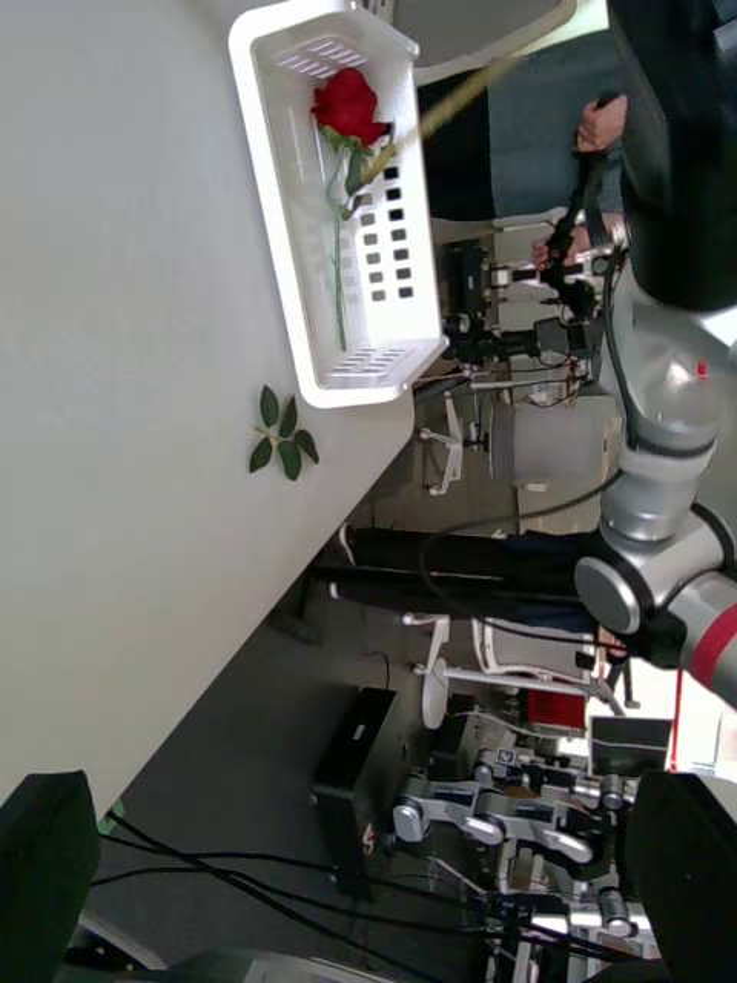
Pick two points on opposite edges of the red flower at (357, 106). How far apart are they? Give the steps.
Physical size ≈ 6.7 cm
Opposite edges: (330, 127), (374, 93)
Size in the image = sqrt((374 - 330)^2 + (127 - 93)^2) = 56 px
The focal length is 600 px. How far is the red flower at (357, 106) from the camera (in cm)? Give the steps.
Depth = focal length * physical size / size in the image = 600 * 6.7 / 56 = 71.8 cm
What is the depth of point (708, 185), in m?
0.24
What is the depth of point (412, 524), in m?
3.45
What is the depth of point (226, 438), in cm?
57.0
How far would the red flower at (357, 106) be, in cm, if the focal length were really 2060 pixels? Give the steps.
Depth = focal length * physical size / size in the image = 2060 * 6.7 / 56 = 246.5 cm
